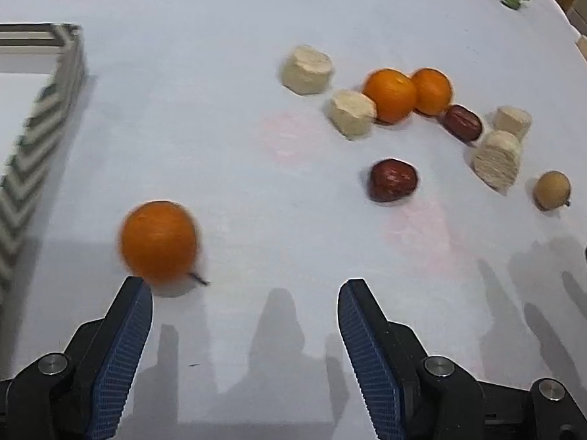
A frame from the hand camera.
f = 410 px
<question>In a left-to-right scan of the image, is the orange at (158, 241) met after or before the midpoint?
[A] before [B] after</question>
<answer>A</answer>
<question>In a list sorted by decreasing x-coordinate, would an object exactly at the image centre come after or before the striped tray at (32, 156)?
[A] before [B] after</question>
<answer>A</answer>
